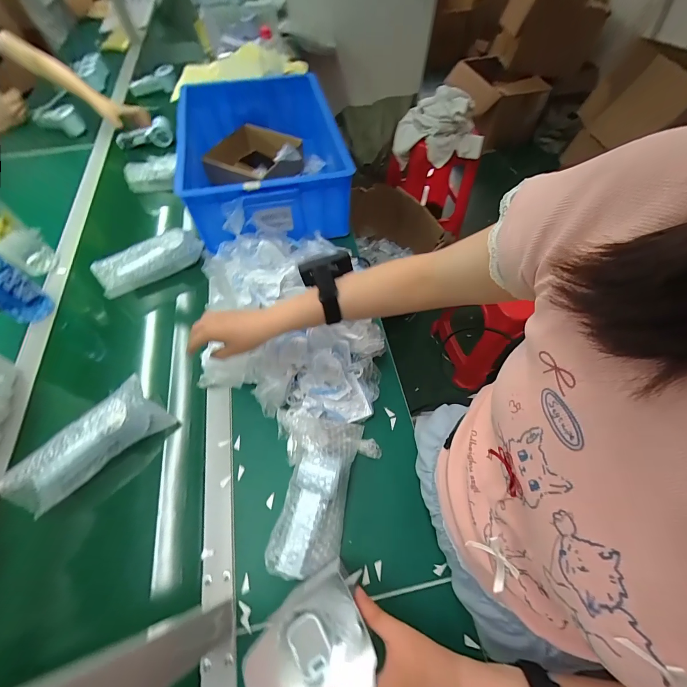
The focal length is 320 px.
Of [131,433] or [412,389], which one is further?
[412,389]

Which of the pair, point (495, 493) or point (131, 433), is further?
point (131, 433)

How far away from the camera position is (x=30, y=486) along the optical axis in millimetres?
431

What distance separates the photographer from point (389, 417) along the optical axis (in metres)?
0.55

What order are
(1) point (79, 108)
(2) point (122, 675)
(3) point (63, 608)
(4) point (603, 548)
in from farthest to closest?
(1) point (79, 108), (3) point (63, 608), (2) point (122, 675), (4) point (603, 548)

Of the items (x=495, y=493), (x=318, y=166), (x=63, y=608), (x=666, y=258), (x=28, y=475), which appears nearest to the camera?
(x=666, y=258)

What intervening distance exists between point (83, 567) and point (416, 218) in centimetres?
161.2

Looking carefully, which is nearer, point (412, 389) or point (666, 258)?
point (666, 258)

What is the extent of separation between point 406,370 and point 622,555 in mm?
1191

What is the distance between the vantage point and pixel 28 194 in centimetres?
97.1

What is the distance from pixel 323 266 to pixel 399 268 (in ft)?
0.33

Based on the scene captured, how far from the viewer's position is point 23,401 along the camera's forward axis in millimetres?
576

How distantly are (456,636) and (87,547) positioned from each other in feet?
2.38

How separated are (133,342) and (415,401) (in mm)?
1065

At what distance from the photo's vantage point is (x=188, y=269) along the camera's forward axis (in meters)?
0.73

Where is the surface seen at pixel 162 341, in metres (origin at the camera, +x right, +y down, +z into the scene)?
(-0.485, -0.006, 0.872)

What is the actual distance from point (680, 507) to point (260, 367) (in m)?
0.46

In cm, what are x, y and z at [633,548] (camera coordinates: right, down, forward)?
(14.8, 10.5, 16.6)

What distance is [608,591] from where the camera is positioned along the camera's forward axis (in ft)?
0.58

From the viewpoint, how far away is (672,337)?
139mm

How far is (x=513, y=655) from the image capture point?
0.35 m

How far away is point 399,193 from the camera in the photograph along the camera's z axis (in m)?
1.39

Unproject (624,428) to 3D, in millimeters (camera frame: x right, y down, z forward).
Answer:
(146, 44, 169)
